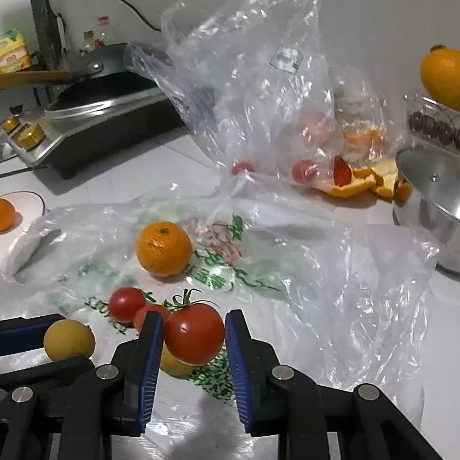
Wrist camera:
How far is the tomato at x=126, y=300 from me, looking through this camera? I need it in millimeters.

The camera is 194 millimeters from the tomato at x=126, y=300.

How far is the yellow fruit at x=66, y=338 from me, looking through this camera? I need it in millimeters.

The camera is 121 millimeters from the yellow fruit at x=66, y=338.

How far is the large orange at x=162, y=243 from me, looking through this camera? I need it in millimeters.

The camera is 216 millimeters from the large orange at x=162, y=243.

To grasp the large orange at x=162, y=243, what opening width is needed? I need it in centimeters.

I'd estimate 4.4 centimeters.

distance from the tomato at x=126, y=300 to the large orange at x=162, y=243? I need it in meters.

Close to 0.051 meters.

